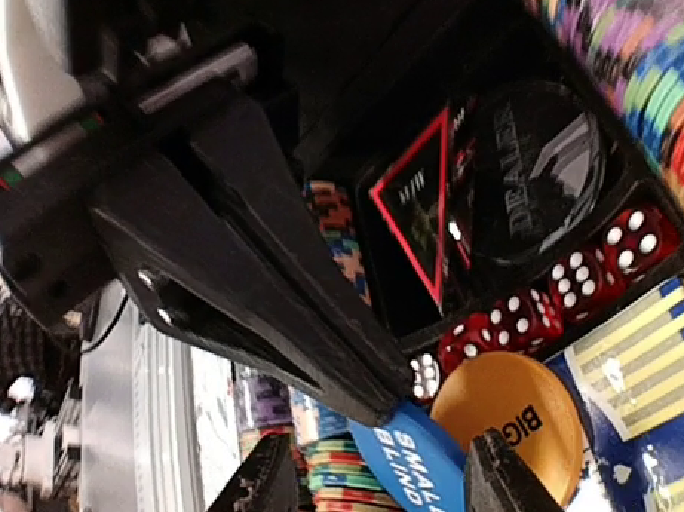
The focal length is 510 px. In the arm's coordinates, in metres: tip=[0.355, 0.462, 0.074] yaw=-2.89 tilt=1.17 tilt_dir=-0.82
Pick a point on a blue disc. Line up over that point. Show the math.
Blue disc: pixel (411, 456)
Spot straight below the gripper: (437, 450)
Offset right in the picture ≈ -0.010 m
Offset up in the picture ≈ 0.000 m
Picture right, in the arm's axes = (cos(yaw), sin(yaw)) = (cos(-2.89), sin(-2.89)) = (-0.969, -0.249)
Picture up, in the arm's axes = (-sin(yaw), cos(yaw)) = (0.249, -0.969)
Move = offset right × picture right + offset up × picture up = -0.010 × (-0.969, -0.249) + 0.000 × (0.249, -0.969) = (0.010, 0.002) m
New position = tip + move = (0.355, 0.462) + (0.010, 0.002) = (0.365, 0.464) m
Distance to move = √(0.010² + 0.002²) = 0.010 m
Lined up before moving (within 0.02 m)? 0.010 < 0.02, so yes
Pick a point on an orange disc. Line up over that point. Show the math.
Orange disc: pixel (505, 391)
Spot straight below the gripper: (437, 450)
Offset right in the picture ≈ 0.007 m
Offset up in the picture ≈ 0.014 m
Picture right, in the arm's axes = (cos(yaw), sin(yaw)) = (cos(-2.89), sin(-2.89)) = (-0.969, -0.249)
Picture up, in the arm's axes = (-sin(yaw), cos(yaw)) = (0.249, -0.969)
Move = offset right × picture right + offset up × picture up = 0.007 × (-0.969, -0.249) + 0.014 × (0.249, -0.969) = (-0.003, -0.015) m
New position = tip + move = (0.355, 0.462) + (-0.003, -0.015) = (0.352, 0.447) m
Distance to move = √((-0.003)² + (-0.015)²) = 0.015 m
Lined up before moving (within 0.02 m)? 0.015 < 0.02, so yes
